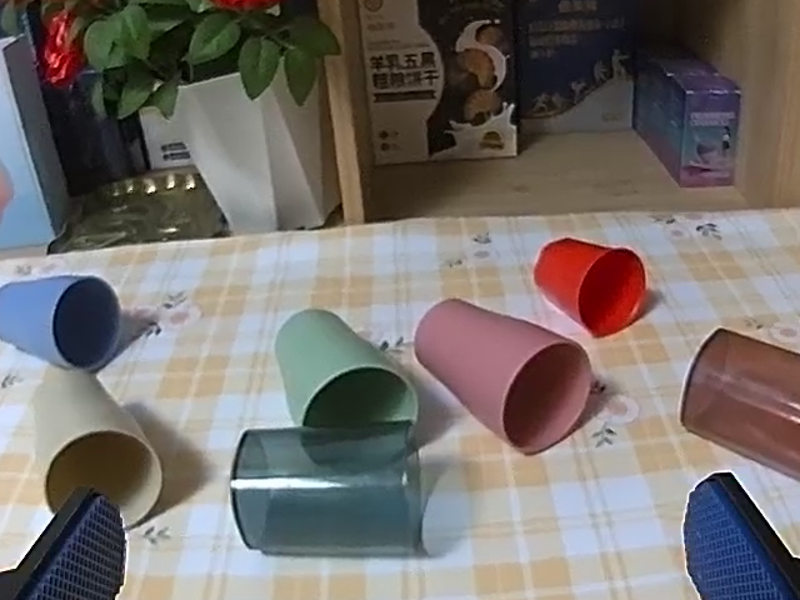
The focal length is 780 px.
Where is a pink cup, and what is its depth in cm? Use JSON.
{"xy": [503, 374], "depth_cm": 42.4}
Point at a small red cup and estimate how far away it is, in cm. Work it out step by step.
Pixel: (590, 283)
Edges: (548, 244), (641, 316)
Size in the image = sqrt((641 - 548)^2 + (316 - 244)^2) = 118 px
Real size: about 8.8 cm
Distance from the camera = focal length * real size / size in the image = 780 * 8.8 / 118 = 58.2 cm
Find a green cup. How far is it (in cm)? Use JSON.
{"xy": [341, 370], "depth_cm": 42.1}
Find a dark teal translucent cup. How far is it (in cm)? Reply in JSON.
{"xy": [328, 493], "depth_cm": 36.7}
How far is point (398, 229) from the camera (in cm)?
70.3
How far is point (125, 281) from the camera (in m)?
0.674
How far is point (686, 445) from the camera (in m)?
0.442
